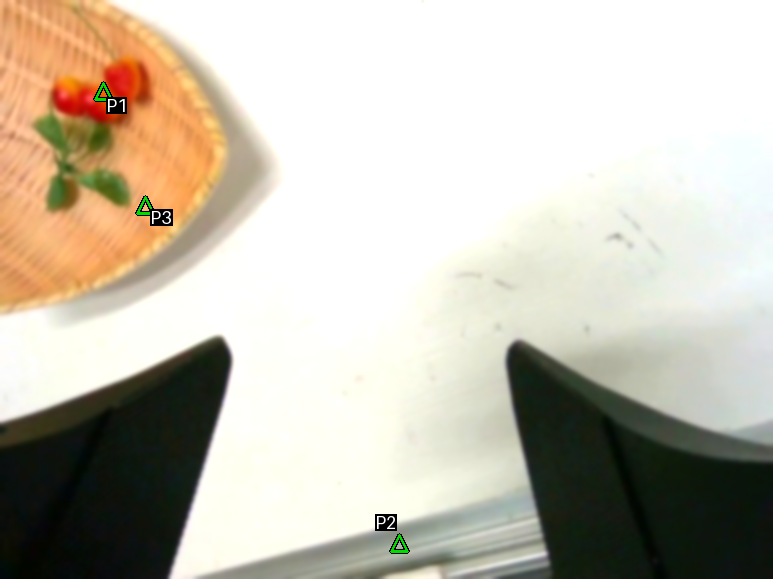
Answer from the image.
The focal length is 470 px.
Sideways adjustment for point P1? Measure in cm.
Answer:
left by 18
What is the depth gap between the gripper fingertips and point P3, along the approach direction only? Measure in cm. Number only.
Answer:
17
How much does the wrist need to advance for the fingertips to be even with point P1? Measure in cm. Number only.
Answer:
22
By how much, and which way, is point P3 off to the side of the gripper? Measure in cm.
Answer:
left by 16
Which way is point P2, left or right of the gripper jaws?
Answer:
right
